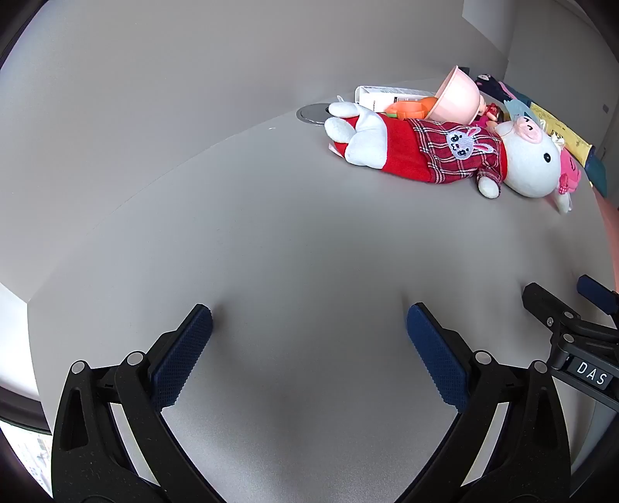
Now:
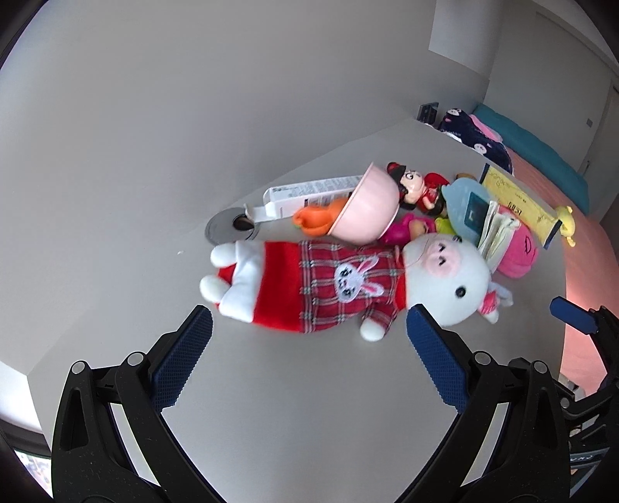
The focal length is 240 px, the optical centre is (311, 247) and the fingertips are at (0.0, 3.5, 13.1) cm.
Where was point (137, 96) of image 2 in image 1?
out of view
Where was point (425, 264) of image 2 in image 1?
[518, 131]
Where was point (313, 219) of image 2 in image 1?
[408, 107]
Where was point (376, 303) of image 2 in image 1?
[488, 161]
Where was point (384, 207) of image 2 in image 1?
[471, 98]
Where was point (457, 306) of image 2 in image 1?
[547, 170]
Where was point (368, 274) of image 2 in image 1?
[476, 137]
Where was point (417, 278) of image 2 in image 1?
[513, 143]
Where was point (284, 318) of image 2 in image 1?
[415, 165]
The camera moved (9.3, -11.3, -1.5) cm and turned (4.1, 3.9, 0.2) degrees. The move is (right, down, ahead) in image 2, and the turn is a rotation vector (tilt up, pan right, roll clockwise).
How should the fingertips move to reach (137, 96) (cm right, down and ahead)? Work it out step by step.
Match in image 1: out of view, so can't triangulate
Depth by eye ≈ 13.8 cm
Right of the camera ≈ -15.4 cm
Down from the camera ≈ -13.4 cm
From the fingertips = (right, down, depth) − fingertips = (-15.4, -13.4, 13.8) − (0.0, 3.5, 13.1) = (-15.4, -16.9, 0.7) cm
Between the fingers? no
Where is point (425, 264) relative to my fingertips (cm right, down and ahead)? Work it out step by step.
Match in image 1: (518, 131)
Lens distortion: too large to triangulate
Depth by eye ≈ 17.9 cm
Right of the camera ≈ 9.3 cm
Down from the camera ≈ 1.4 cm
From the fingertips = (right, down, depth) − fingertips = (9.3, 1.4, 17.9) − (0.0, 3.5, 13.1) = (9.3, -2.1, 4.8) cm
Between the fingers? no
